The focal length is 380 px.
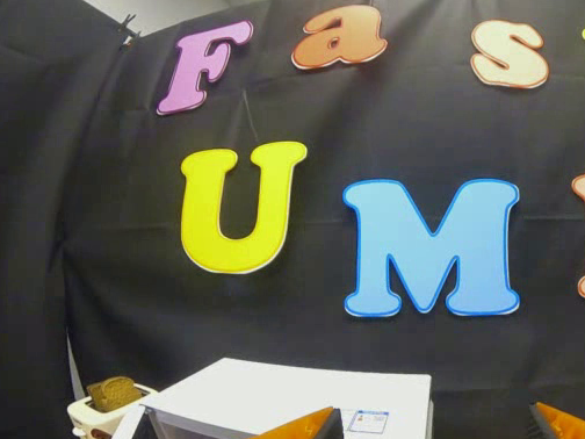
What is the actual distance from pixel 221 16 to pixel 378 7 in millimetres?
478

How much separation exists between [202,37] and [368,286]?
36.04 inches

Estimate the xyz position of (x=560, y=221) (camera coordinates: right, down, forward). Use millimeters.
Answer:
(503, -7, 574)

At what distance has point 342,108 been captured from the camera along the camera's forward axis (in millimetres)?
778

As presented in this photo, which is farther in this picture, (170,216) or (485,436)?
(170,216)

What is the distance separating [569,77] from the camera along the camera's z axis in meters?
0.617

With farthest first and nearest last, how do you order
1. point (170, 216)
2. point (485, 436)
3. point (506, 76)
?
point (170, 216)
point (506, 76)
point (485, 436)

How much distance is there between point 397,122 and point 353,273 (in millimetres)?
362

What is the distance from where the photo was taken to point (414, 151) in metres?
0.705

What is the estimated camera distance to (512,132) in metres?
0.641

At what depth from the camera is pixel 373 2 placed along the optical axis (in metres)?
0.835

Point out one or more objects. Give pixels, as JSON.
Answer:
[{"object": "microwave", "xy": [296, 412]}]

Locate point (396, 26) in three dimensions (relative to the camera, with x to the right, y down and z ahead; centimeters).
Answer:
(20.2, -55.3, 78.9)

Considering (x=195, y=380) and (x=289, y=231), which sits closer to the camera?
(x=195, y=380)

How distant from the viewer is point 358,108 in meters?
0.767

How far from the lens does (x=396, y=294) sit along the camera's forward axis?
670 millimetres

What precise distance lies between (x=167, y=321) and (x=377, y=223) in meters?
0.558

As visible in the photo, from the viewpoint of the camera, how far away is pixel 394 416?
0.413m
